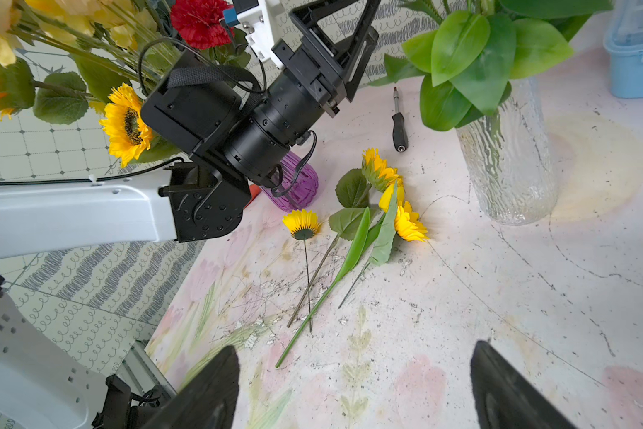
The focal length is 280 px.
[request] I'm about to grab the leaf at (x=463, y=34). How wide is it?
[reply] 2.9 centimeters
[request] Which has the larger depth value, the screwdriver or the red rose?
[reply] the screwdriver
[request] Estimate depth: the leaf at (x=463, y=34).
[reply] 17.4 centimeters
